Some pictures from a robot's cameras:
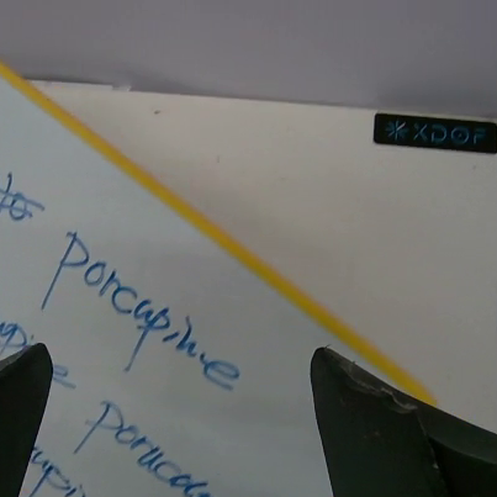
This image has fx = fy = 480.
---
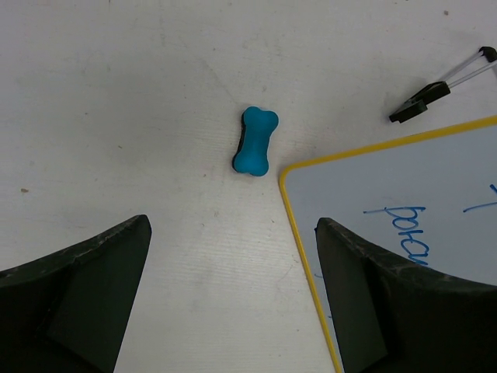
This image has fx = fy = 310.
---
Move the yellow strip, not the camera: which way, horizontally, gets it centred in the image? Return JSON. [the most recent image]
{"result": "left"}

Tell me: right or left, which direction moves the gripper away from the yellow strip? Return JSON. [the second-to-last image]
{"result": "right"}

